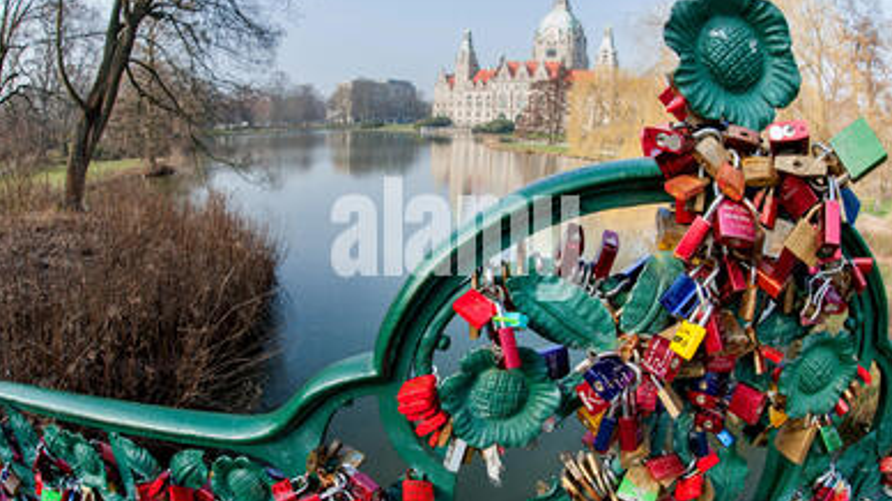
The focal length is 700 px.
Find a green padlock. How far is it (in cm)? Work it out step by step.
Pixel: (858, 150)
Edge pixels: (851, 125), (865, 173)
Apparent size = √((865 - 851)² + (173 - 125)²) = 50 px
Physical size ≈ 4.8 cm
Depth = focal length · physical size / apparent size = 700 · 4.8 / 50 = 67.2 cm
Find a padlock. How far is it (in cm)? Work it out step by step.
Pixel: (831, 221)
Edge pixels: (828, 258), (833, 178)
Apparent size = √((833 - 828)² + (258 - 178)²) = 80 px
Physical size ≈ 7.7 cm
Depth = focal length · physical size / apparent size = 700 · 7.7 / 80 = 67.4 cm
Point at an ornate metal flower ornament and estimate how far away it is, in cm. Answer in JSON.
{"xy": [732, 54], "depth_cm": 67.6}
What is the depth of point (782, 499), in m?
0.82
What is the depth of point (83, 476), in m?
0.84
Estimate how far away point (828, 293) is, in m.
0.71
